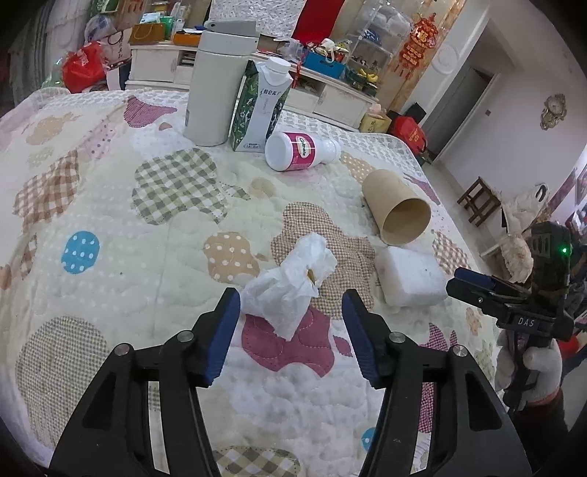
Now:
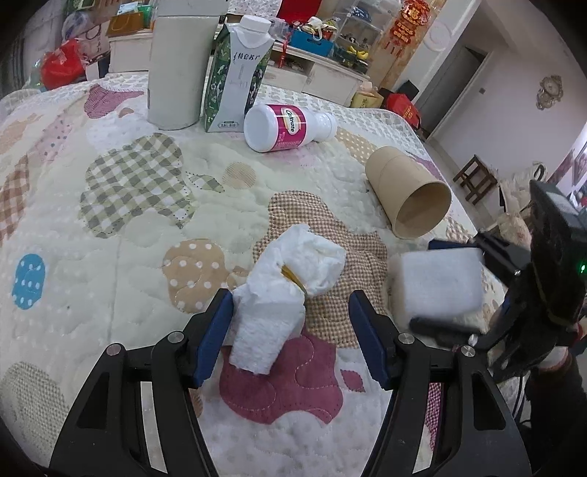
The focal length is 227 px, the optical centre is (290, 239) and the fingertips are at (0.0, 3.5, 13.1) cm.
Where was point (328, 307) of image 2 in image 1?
[325, 288]
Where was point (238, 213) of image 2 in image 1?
[260, 216]
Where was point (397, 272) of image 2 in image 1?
[382, 268]
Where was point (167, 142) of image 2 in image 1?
[204, 157]
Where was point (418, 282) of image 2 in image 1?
[397, 274]
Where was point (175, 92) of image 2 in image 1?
[210, 116]
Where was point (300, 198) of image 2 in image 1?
[308, 208]
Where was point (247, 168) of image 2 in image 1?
[268, 182]
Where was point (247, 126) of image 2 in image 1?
[268, 149]
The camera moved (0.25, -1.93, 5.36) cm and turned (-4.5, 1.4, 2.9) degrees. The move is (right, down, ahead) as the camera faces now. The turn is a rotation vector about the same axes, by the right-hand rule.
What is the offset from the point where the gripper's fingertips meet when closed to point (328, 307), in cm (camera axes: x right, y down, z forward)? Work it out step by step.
Same point in image 1: (325, 288)
Lens distortion: small
Without the rotation = (325, 288) rotated by (4.5, -1.4, -2.9) degrees = (321, 268)
Parallax in y = 268 - 307 = -39 px
Pixels from centre = 268 - 239 = 29 px
Depth = (focal length * move down - pixels from centre * move ahead) / parallax = (227 * (-1.93) - 29 * 5.36) / (-39) = (-438.11 - 155.44) / (-39) = -593.55 / (-39) = 15.2 cm
Right of the camera: about 2.6 cm
Down from the camera: about 4.7 cm
Offset = (right, down, depth) - fingertips = (2.6, 4.7, 15.2) - (0.0, 3.5, 13.1) = (2.6, 1.2, 2.1) cm
If I closed now, would that point be between the fingertips? no
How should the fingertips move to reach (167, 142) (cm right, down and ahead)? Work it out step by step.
Same point in image 1: (204, 157)
Lens distortion: too large to triangulate
Depth by eye: about 17.2 cm
Right of the camera: about -11.3 cm
Down from the camera: about -8.9 cm
Offset = (right, down, depth) - fingertips = (-11.3, -8.9, 17.2) - (0.0, 3.5, 13.1) = (-11.3, -12.4, 4.1) cm
If I closed now, would that point be between the fingertips? no
